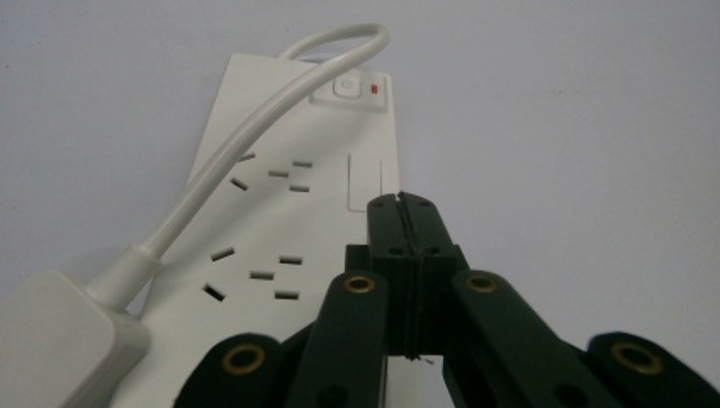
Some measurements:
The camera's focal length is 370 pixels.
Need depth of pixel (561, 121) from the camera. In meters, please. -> 0.241
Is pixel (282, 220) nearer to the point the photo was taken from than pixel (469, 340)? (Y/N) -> N.
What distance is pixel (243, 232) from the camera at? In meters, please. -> 0.133
